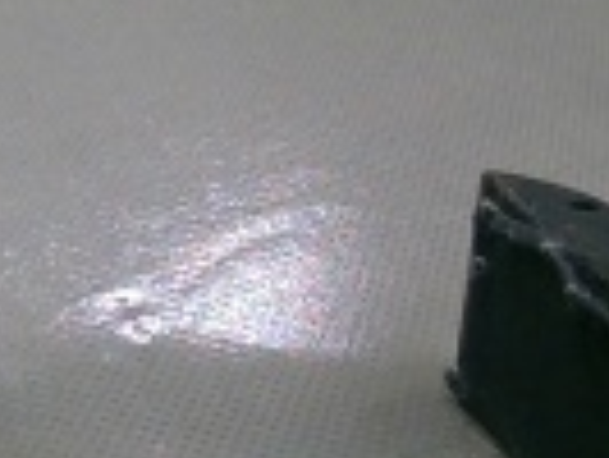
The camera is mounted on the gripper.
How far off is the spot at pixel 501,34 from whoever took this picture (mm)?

Around 222 mm

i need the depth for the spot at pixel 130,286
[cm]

Around 13.9 cm

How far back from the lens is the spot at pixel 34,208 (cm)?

Around 15.6 cm

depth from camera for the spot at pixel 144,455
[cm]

Around 10.6 cm

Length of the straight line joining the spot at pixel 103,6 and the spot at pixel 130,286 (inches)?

Around 3.4 in

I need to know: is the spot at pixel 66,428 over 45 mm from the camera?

Yes

